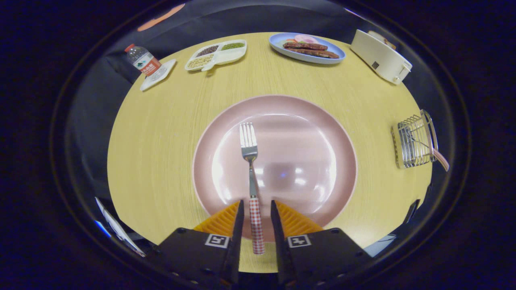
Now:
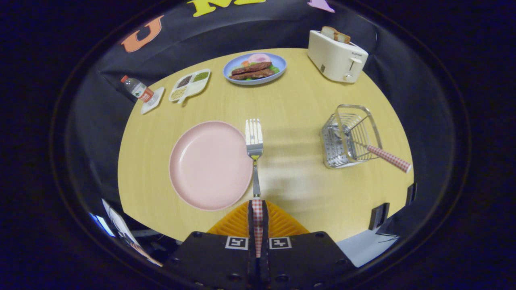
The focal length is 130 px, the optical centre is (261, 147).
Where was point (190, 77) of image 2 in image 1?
[216, 47]
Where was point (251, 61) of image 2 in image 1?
[300, 40]
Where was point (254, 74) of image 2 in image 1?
[315, 52]
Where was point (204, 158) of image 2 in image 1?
[261, 157]
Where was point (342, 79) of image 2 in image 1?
[392, 80]
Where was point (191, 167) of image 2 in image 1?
[234, 173]
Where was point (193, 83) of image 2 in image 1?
[223, 51]
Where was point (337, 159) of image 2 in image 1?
[409, 160]
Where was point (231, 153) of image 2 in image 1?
[313, 151]
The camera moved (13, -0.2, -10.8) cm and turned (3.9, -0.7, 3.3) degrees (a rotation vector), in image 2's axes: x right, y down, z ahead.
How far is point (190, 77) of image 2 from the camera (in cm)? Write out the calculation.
Same point in image 1: (216, 47)
Lens distortion: too large to triangulate
Depth by eye ≈ 37.2 cm
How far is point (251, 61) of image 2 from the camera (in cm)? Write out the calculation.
Same point in image 1: (300, 40)
Lens distortion: too large to triangulate
Depth by eye ≈ 35.9 cm
